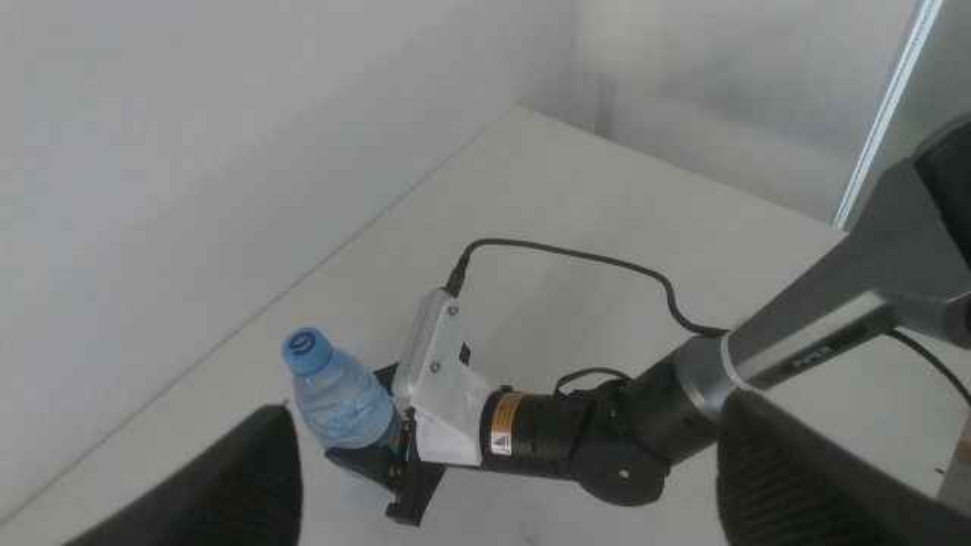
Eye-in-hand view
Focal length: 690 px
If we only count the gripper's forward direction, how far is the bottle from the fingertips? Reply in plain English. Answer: 32.0 centimetres ahead.
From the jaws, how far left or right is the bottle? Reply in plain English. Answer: Probably 10.3 centimetres left.
